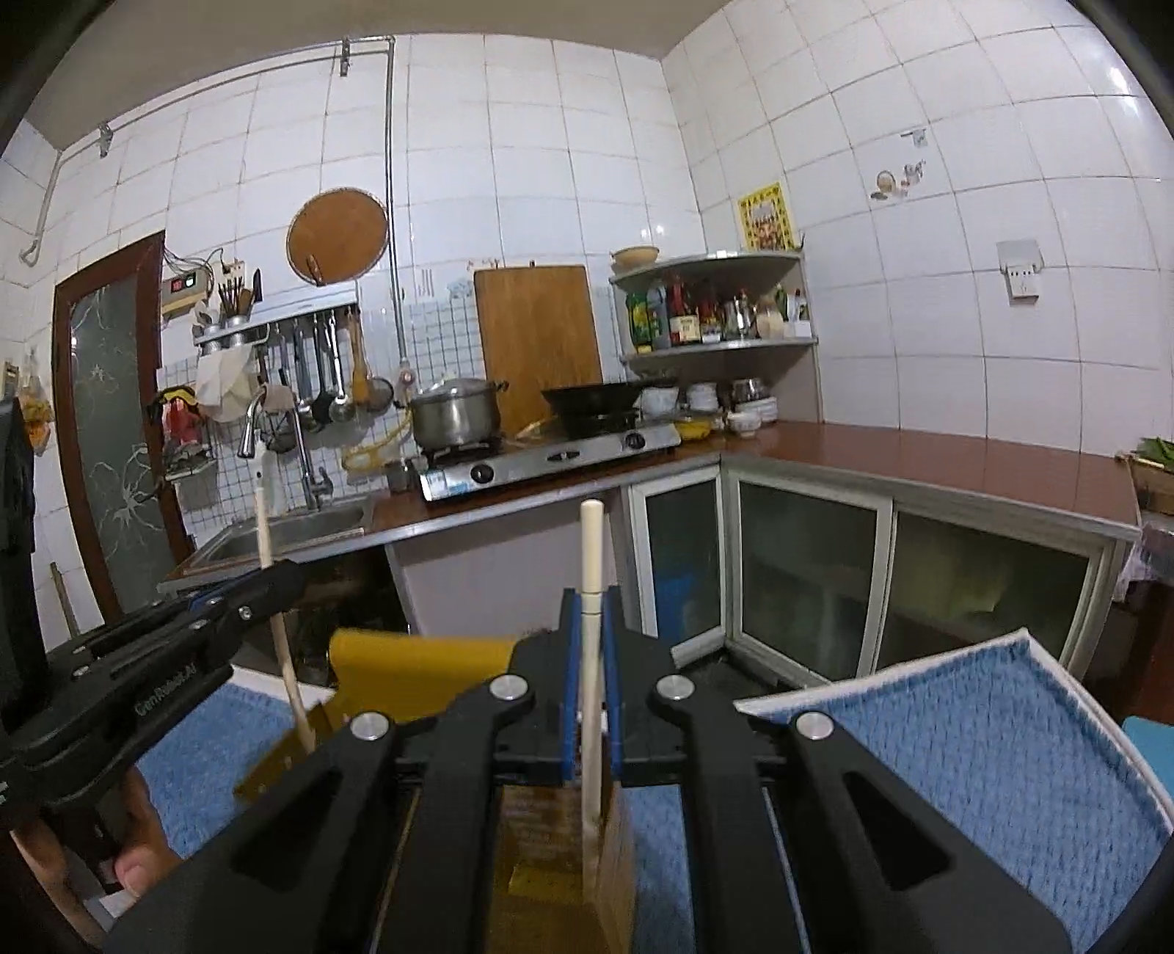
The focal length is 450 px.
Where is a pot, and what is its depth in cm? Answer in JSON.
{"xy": [458, 412], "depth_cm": 111.4}
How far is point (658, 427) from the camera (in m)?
1.251
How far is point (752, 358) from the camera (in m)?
1.740
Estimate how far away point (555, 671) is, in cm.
8.4
